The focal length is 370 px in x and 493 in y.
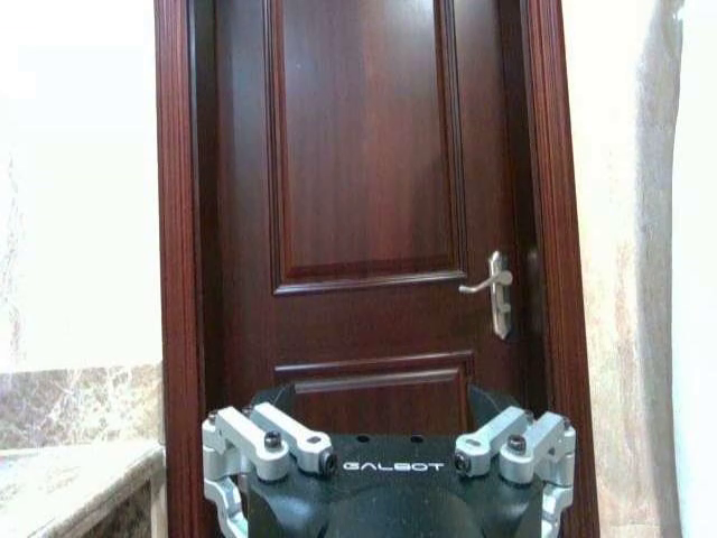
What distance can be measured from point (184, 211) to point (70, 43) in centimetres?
38.8

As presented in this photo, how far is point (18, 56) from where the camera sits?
2.539 feet

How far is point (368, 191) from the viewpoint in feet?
2.796

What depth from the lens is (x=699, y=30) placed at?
2.556ft

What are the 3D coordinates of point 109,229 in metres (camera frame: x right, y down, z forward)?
(-0.532, -0.061, 0.746)

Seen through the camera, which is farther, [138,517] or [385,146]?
[385,146]

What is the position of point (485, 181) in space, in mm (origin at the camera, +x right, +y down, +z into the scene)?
(276, -153, 853)

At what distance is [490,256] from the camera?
844 millimetres

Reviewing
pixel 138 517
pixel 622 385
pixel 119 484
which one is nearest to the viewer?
pixel 119 484

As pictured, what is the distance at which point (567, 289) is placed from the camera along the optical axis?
72.7cm

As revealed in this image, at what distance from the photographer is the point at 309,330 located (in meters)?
0.831

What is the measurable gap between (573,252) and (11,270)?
3.738ft

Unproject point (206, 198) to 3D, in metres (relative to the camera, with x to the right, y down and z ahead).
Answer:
(-0.342, -0.112, 0.777)

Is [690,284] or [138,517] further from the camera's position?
[690,284]

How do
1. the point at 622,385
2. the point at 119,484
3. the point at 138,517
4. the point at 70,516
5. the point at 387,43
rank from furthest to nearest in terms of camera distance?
the point at 387,43
the point at 622,385
the point at 138,517
the point at 119,484
the point at 70,516

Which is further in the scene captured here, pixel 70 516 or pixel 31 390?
pixel 31 390

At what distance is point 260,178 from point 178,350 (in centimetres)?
33.1

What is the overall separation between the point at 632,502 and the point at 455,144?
2.185ft

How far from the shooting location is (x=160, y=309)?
731 millimetres

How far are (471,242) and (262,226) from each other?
0.481m

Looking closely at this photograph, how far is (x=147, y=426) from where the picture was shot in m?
0.698

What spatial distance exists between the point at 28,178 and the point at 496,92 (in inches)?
40.65

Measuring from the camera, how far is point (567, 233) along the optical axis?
0.733m
